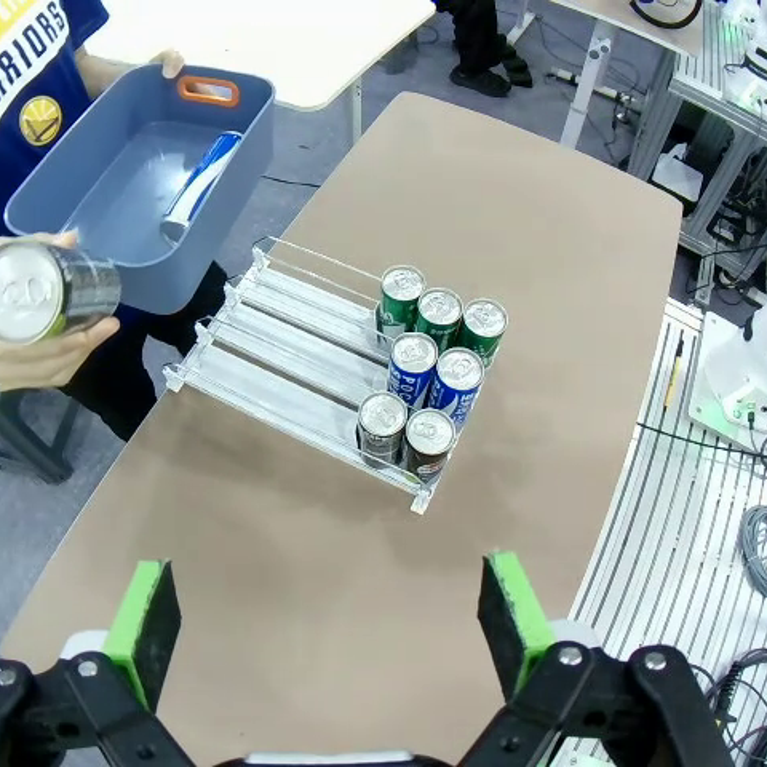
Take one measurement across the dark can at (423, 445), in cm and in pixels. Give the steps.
Real size ≈ 5.0 cm
Edge pixels: (405, 445), (453, 445)
Size in pixels = 453 − 405 = 48 px
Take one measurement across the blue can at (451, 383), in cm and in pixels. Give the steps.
Real size ≈ 5.1 cm
Edge pixels: (433, 378), (477, 392)
Size in pixels = √((477 − 433)² + (392 − 378)²) = 46 px
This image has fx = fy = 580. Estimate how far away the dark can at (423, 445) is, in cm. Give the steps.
Distance from the camera = focal length × real size / size in pixels = 580 × 5.0 / 48 = 60.4 cm
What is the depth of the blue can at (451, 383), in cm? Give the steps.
Distance from the camera = focal length × real size / size in pixels = 580 × 5.1 / 46 = 64.3 cm
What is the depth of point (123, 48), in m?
1.20
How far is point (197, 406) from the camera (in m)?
0.75
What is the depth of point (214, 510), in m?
0.69
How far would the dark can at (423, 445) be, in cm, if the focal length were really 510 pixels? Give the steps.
Distance from the camera = focal length × real size / size in pixels = 510 × 5.0 / 48 = 53.1 cm
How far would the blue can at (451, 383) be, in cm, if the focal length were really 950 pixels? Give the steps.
Distance from the camera = focal length × real size / size in pixels = 950 × 5.1 / 46 = 105.3 cm
